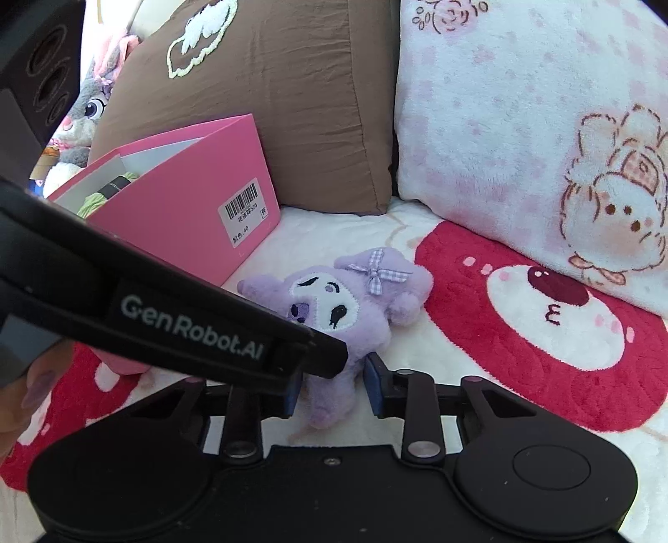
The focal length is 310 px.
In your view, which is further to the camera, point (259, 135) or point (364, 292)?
point (259, 135)

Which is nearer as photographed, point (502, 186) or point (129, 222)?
point (129, 222)

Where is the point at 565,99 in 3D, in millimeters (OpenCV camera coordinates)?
(150, -122, 128)

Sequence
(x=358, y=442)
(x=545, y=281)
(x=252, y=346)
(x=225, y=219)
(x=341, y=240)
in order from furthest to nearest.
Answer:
(x=341, y=240) > (x=225, y=219) > (x=545, y=281) > (x=358, y=442) > (x=252, y=346)

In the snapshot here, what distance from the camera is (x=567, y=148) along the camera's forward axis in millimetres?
144

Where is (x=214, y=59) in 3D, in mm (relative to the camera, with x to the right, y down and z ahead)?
(-119, -236, 238)

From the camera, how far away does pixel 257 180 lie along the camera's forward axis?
0.248m

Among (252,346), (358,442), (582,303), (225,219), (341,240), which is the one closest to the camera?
(252,346)

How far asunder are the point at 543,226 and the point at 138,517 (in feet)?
0.829

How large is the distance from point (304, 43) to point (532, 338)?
28.1 centimetres

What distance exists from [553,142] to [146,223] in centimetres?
27.0

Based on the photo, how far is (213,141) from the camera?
196 mm

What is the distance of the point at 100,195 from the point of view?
0.304 meters

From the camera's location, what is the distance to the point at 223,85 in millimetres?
246

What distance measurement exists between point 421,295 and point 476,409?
0.373ft

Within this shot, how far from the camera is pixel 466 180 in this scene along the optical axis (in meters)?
0.209

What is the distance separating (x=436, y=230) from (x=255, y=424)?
8.67 inches

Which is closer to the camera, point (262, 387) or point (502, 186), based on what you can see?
point (262, 387)

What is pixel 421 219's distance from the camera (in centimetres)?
26.1

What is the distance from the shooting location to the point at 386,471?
5.1 centimetres

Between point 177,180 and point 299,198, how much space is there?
0.137 m

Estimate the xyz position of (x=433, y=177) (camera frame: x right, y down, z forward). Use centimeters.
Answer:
(8.3, -9.1, 23.0)

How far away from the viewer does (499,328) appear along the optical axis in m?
0.169
